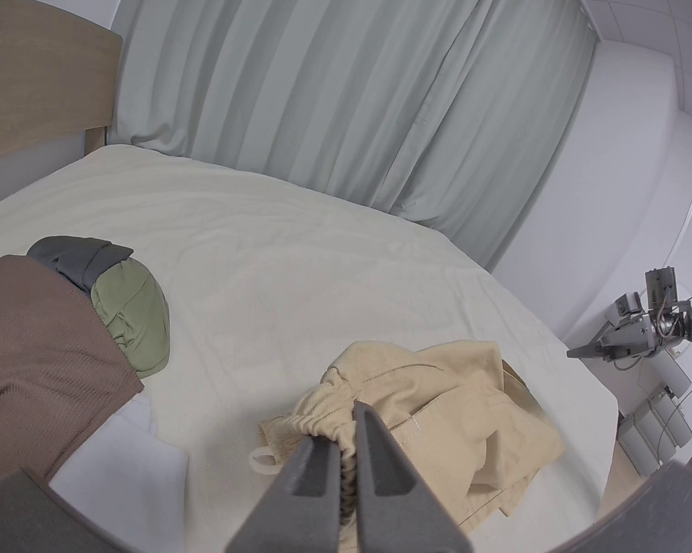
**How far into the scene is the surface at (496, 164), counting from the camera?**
1374 mm

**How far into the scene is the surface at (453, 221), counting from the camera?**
1571 mm

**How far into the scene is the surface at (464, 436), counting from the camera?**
108 mm

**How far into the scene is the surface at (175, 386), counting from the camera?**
187 mm

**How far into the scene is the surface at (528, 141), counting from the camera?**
1319 mm

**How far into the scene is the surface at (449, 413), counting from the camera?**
111 mm

